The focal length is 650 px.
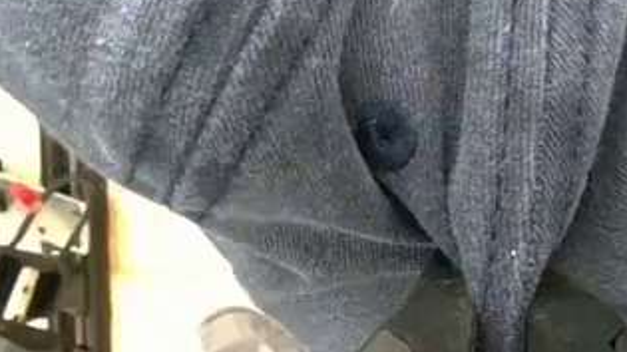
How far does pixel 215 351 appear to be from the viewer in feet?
1.499

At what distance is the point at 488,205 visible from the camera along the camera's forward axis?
8.8 centimetres

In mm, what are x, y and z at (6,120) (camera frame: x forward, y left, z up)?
(701, 295, 55)

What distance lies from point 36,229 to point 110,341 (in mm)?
128

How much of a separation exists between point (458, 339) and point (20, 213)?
2.201ft

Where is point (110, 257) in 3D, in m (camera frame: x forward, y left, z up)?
(0.661, 0.187, -0.077)

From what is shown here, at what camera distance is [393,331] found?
0.073m

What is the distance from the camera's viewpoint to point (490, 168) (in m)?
0.088

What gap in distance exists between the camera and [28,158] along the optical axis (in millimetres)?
684

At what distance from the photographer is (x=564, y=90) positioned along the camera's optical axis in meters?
0.085

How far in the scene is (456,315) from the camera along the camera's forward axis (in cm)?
7.6

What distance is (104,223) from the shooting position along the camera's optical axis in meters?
0.651

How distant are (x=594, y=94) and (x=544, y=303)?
3.0 cm
